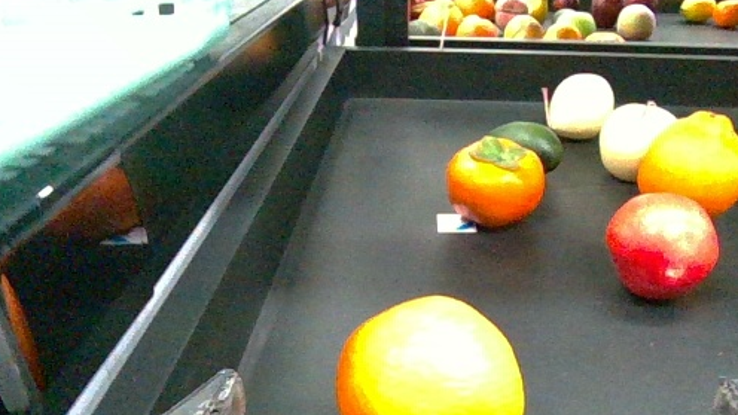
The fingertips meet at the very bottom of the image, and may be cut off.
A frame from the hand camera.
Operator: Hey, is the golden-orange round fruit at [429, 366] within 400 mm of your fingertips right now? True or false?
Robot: True.
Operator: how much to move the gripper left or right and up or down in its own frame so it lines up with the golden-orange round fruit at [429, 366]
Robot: Left by 6 mm, then down by 110 mm.
